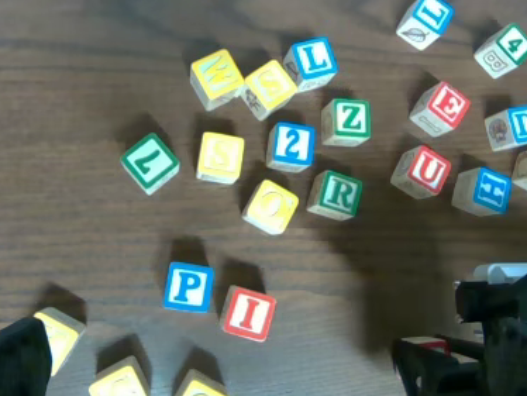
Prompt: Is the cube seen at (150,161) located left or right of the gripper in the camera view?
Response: left

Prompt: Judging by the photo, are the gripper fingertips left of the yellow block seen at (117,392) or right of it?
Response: right

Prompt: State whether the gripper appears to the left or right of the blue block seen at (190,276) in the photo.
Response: right

